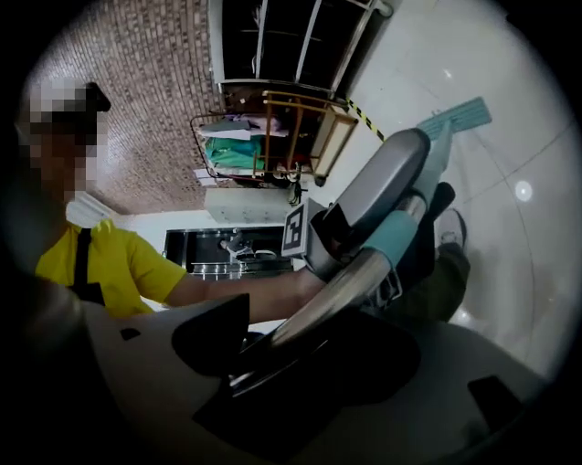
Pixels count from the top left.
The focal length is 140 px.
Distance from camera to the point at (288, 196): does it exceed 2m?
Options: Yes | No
Yes
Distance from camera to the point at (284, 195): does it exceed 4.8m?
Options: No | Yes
No
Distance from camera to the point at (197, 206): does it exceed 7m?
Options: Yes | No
No
